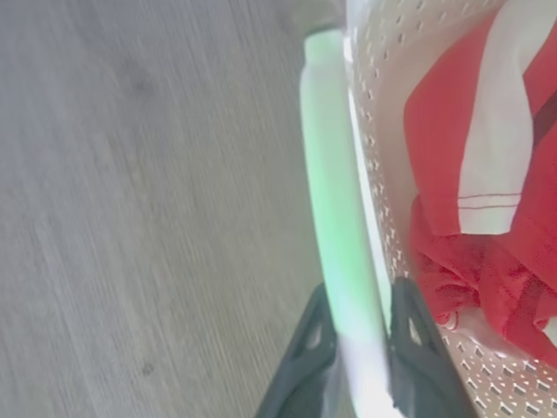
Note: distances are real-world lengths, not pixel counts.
Euclidean distance pixel <440, 100> to pixel <226, 400> - 33 cm.
Euclidean distance pixel <238, 18> to pixel <218, 351> - 30 cm.
Euclidean distance pixel <231, 392> to pixel <542, 221> - 32 cm.
pixel <542, 221> or pixel <238, 18> farther away - Pixel <238, 18>.
pixel <53, 163> camera depth - 44 cm.
pixel <218, 351> z-depth - 40 cm.
viewer distance to pixel <231, 392> - 39 cm.
